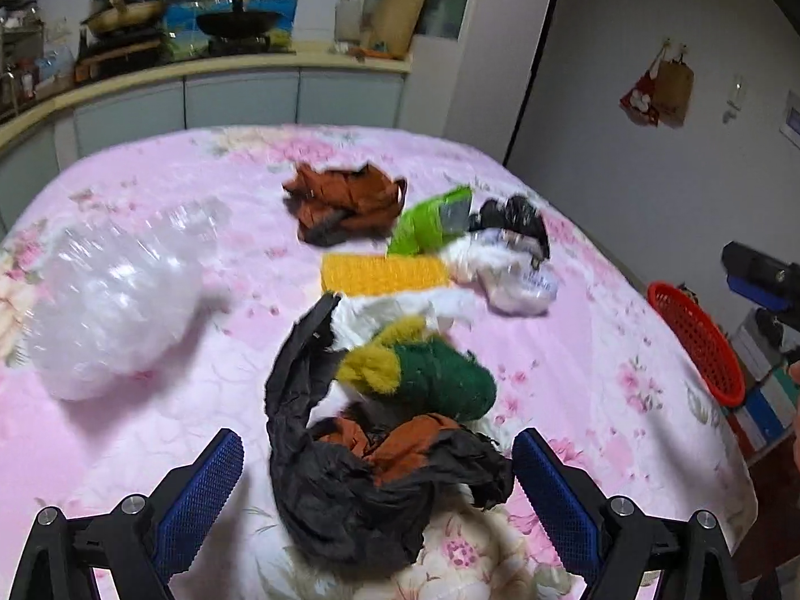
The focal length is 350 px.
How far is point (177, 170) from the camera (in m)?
0.29
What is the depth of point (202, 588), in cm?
9.2
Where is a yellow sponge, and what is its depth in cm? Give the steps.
Pixel: (351, 275)
Edges: (321, 273), (449, 278)
Span in pixels = sqrt((449 - 321)^2 + (278 - 273)^2) = 128 px
Actual span ≈ 7.8 cm
Distance = focal length * actual span / span in pixels = 350 * 7.8 / 128 = 21.3 cm
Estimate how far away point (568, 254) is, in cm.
29.8
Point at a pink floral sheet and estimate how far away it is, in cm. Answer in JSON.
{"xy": [600, 374], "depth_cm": 20.1}
